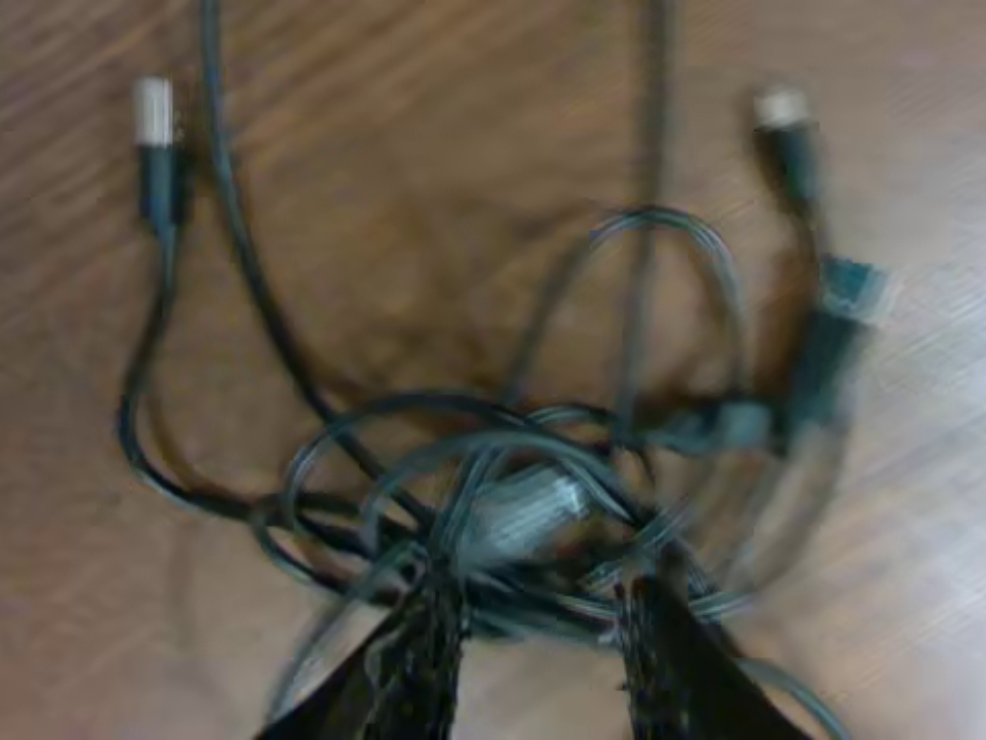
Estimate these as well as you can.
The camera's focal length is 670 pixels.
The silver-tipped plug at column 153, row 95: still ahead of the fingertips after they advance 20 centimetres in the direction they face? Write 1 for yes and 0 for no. 0
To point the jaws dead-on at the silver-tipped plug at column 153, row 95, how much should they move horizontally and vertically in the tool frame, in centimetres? Shift 8.9 centimetres left and 6.3 centimetres up.
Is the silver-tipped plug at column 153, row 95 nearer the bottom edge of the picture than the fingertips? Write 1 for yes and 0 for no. 0.
